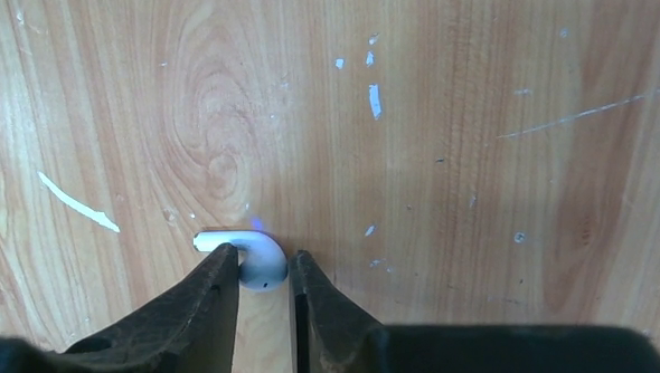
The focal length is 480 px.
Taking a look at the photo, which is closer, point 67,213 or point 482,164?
point 482,164

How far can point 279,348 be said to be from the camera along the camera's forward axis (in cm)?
16.7

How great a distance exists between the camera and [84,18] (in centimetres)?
13.1

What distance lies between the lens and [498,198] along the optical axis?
0.132 m

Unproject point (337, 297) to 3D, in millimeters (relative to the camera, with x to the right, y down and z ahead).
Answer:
(1, 24, 101)

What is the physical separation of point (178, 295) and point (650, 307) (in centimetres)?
12.4

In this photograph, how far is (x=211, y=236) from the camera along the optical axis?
152 millimetres

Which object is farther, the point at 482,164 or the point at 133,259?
the point at 133,259

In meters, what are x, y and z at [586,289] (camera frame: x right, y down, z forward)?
(0.070, 0.029, 0.138)

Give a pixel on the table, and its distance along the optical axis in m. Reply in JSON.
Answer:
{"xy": [483, 103], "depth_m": 0.123}

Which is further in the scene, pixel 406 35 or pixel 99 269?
pixel 99 269

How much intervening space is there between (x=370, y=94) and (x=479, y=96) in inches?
1.04

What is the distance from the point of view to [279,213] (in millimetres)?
145

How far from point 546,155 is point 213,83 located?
3.51 inches

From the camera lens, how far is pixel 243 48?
5.02 inches

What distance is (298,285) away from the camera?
0.113 meters

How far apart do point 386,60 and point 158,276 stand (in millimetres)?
106

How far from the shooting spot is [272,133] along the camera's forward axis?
13.6 centimetres

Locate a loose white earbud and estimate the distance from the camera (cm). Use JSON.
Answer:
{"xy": [254, 251], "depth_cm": 14.9}
